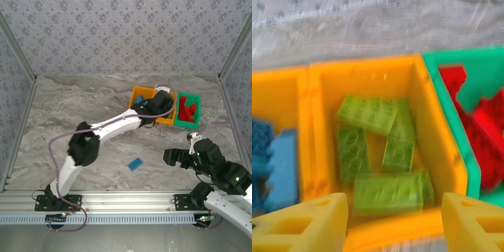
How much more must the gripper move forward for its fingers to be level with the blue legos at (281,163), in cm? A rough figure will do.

8 centimeters

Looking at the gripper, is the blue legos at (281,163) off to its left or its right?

left

